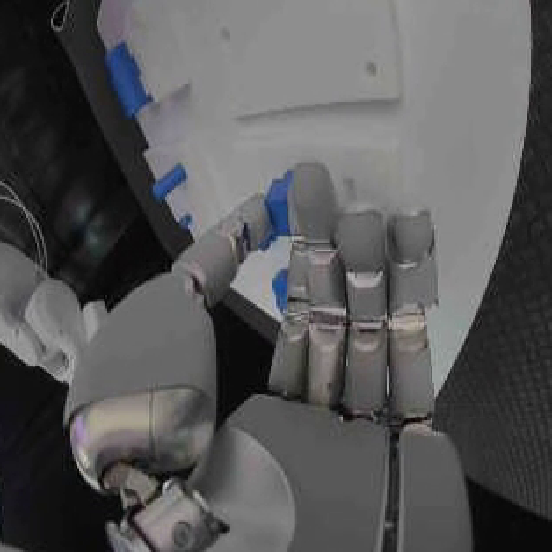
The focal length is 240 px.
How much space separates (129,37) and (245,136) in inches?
5.40

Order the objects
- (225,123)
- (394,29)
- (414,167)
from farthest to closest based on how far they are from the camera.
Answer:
(225,123)
(414,167)
(394,29)

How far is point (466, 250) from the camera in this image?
92 millimetres

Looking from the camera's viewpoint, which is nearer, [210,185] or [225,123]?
[225,123]

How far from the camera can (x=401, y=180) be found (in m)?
0.095

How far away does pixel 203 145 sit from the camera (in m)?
0.189

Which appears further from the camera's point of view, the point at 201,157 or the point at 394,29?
the point at 201,157

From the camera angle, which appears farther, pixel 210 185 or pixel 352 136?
pixel 210 185

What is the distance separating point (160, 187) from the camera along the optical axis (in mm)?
204

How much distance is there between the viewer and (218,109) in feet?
0.492

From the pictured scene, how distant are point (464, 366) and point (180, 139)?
11.41 inches

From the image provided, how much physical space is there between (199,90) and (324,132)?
0.104 m

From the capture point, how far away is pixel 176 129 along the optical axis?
204mm

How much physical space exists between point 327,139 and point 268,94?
3.7 centimetres

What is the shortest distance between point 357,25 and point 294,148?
0.203 feet

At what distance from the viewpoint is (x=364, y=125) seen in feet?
0.311

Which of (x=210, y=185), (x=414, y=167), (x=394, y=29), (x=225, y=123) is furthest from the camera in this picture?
(x=210, y=185)

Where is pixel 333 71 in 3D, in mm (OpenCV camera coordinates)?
(25, -68, 83)

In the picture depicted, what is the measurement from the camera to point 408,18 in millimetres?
56

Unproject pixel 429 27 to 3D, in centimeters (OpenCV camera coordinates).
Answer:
(5.5, -6.7, 5.4)

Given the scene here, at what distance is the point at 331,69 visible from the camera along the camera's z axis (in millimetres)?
83

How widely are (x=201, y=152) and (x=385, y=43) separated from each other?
0.172 meters

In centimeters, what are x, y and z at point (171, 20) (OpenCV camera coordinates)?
(-7.2, -14.4, 11.8)
